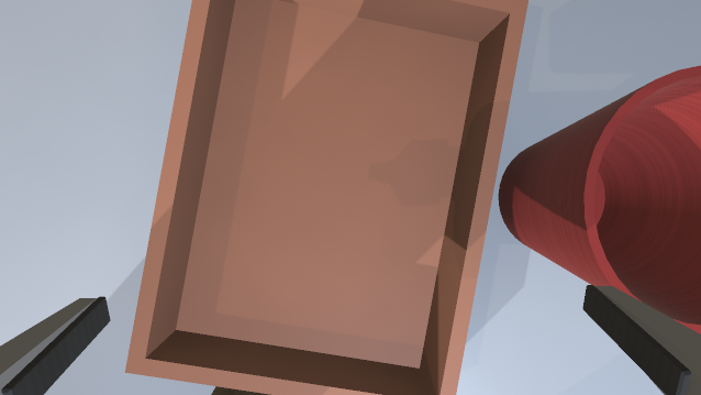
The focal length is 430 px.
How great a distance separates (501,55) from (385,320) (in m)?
0.129

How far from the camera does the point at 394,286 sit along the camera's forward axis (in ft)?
0.677

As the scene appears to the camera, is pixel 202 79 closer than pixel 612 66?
Yes

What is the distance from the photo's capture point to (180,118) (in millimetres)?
165

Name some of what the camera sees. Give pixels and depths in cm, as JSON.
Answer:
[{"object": "tray", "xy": [326, 195], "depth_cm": 20.4}, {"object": "cup", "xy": [627, 196], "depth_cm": 19.8}]

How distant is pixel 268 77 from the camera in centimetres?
20.1

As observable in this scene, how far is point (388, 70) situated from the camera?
20.5cm

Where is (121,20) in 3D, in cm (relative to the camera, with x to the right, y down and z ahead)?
(-10.7, -8.3, 20.0)

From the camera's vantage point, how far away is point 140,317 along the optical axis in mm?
165

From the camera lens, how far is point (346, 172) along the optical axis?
0.669ft

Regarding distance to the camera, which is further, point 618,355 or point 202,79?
point 618,355

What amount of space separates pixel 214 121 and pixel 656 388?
25.8 centimetres

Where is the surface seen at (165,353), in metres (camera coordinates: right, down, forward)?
(-0.075, 0.063, 0.173)

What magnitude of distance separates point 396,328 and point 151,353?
4.25 inches

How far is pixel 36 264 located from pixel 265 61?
0.467ft

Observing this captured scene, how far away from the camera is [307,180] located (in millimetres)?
203

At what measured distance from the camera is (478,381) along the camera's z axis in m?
0.213

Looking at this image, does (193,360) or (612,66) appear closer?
(193,360)
